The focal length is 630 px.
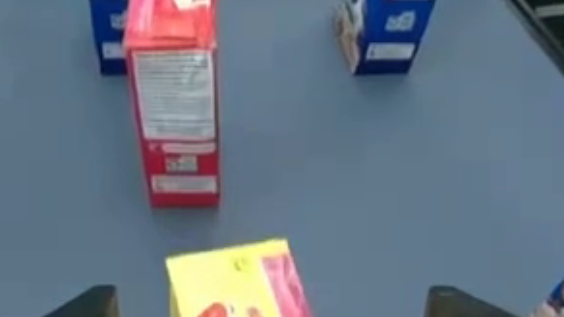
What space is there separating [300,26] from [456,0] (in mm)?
139

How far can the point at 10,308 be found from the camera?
1.005ft

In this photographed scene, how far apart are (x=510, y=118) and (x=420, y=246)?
0.448ft

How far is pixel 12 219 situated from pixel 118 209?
60 mm

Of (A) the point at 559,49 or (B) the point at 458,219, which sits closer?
(B) the point at 458,219

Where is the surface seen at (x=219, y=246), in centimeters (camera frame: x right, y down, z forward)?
(-3.6, 5.0, 34.8)

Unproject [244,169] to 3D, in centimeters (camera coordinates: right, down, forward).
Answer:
(-2.4, 0.7, 39.0)

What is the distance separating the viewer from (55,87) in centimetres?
41.7

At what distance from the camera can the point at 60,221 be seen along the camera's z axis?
345 mm

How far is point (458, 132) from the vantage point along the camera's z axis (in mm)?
434

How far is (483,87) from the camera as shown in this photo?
0.47 m

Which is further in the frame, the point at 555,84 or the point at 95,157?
the point at 555,84

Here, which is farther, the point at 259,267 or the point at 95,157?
the point at 95,157

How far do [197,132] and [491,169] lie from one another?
0.666ft

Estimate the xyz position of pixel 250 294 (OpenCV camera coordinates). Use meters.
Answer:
(-0.010, 0.042, 0.191)

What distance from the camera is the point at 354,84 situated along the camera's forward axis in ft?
1.49

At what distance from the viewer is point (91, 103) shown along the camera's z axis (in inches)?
16.19

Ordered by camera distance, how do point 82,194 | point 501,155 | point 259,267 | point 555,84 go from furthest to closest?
point 555,84
point 501,155
point 82,194
point 259,267

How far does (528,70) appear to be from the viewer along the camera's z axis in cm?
48.7

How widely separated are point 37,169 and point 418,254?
0.23m

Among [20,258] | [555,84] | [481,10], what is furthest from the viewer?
[481,10]

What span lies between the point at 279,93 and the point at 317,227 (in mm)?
113

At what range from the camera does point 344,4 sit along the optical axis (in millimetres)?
473
